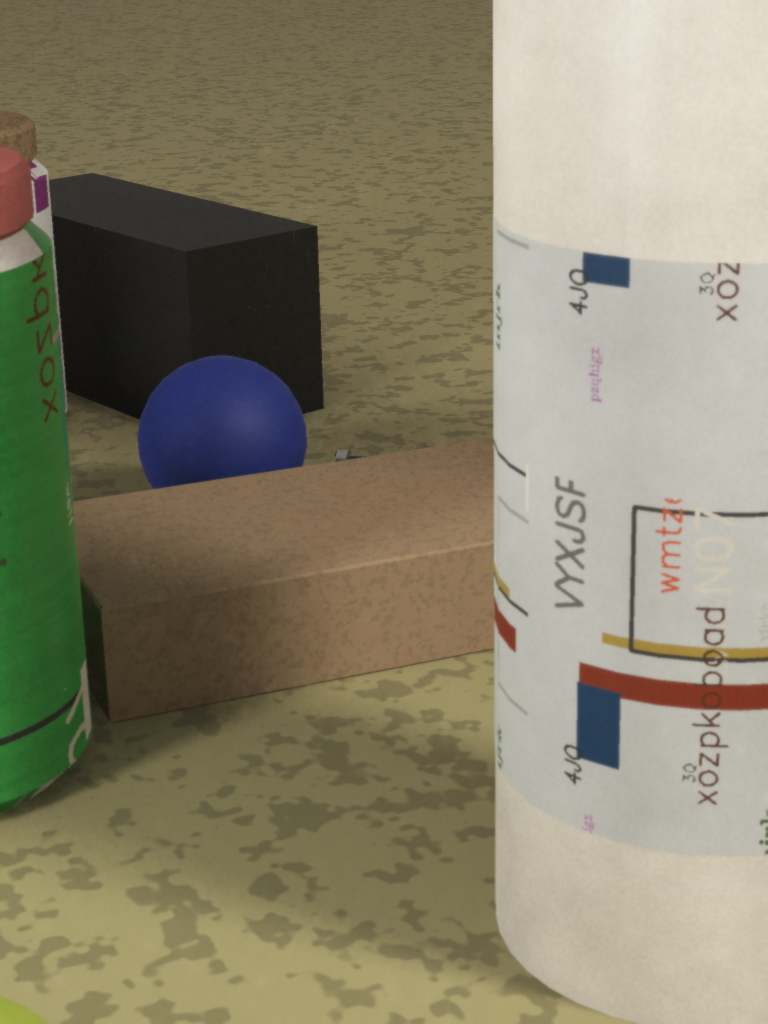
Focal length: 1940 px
Prompt: Work out how far the ball seen at [219, 424] is from the camera's viewpoint.
[a] 424 mm
[b] 624 mm
[c] 288 mm
[d] 195 mm
Response: [b]

Prompt: Say the depth of the box seen at [286, 578].
[a] 523 mm
[b] 1082 mm
Response: [a]

Prompt: At what distance from the camera does the block seen at [179, 290] appear?
[a] 725 mm
[b] 389 mm
Response: [a]

